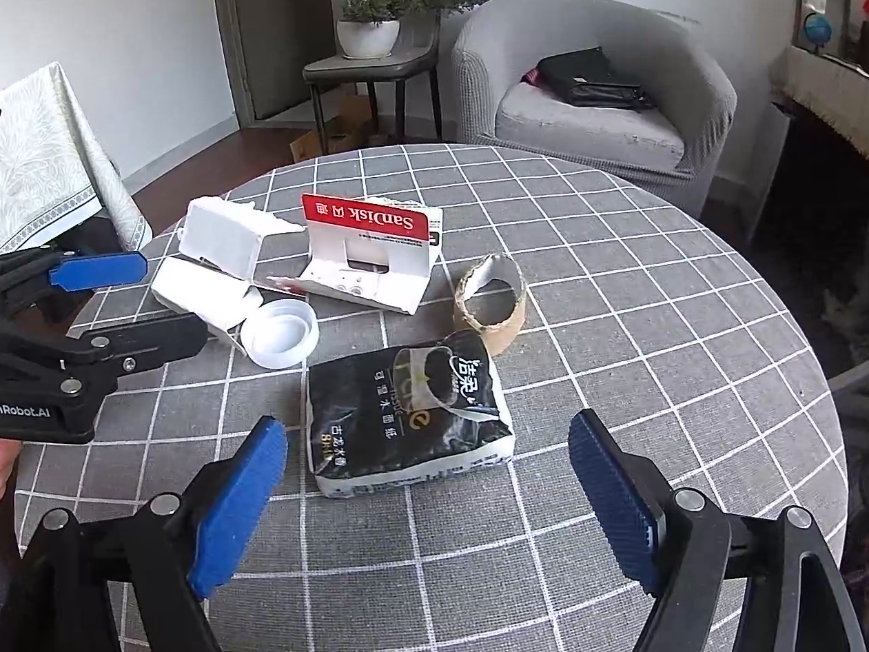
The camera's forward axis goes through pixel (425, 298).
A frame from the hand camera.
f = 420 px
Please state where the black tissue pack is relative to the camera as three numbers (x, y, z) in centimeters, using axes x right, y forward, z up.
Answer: (-0.6, 14.9, -4.0)
